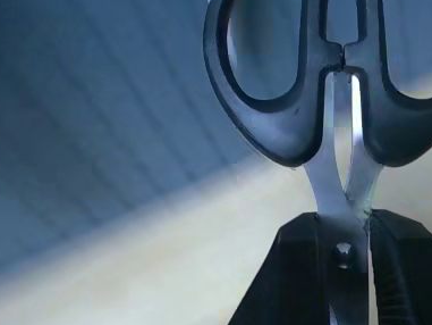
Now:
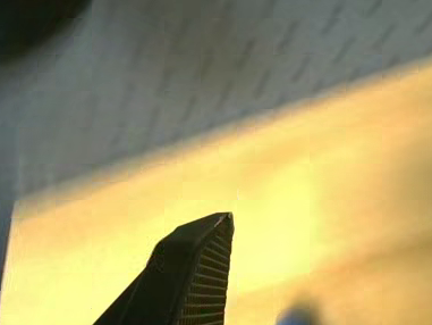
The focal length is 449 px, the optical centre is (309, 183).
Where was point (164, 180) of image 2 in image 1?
[57, 320]
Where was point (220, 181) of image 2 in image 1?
[106, 313]
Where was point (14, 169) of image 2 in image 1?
out of view
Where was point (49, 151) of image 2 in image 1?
out of view
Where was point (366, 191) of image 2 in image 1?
[225, 301]
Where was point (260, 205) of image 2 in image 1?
out of view
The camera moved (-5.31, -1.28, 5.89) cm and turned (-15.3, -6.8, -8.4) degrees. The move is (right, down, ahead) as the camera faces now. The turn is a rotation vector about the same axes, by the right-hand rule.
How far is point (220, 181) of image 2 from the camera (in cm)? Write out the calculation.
In image 1: (106, 313)
Lens distortion: small
Corrected for the turn = (106, 313) rotated by (15.3, 6.8, 8.4) degrees = (165, 162)
Disparity in x = 165 − 220 = -55 px
Pixels from centre = 165 − 309 = -144 px
Depth = (focal length × move right − pixels from centre × move ahead) / disparity = (449 × (-5.31) − (-144) × 5.89) / (-55) = (-2384.19 − (-848.16)) / (-55) = -1536.03 / (-55) = 27.9 cm
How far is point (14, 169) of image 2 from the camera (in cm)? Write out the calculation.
In image 1: out of view, so can't triangulate
Depth by eye ≈ 30.8 cm
